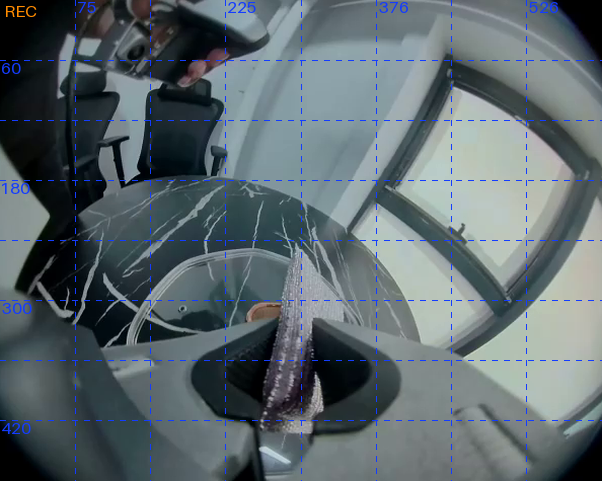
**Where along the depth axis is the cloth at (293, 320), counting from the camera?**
Roughly 4 inches

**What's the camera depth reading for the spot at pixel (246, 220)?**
Roughly 14 inches

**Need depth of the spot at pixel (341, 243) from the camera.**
Roughly 18 inches

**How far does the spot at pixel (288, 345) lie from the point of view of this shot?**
Roughly 3 inches

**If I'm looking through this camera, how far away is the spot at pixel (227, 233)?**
Roughly 11 inches

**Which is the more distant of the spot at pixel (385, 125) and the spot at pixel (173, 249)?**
The spot at pixel (385, 125)

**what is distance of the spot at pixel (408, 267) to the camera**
Roughly 28 inches

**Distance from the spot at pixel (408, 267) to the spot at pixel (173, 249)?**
Roughly 37 inches

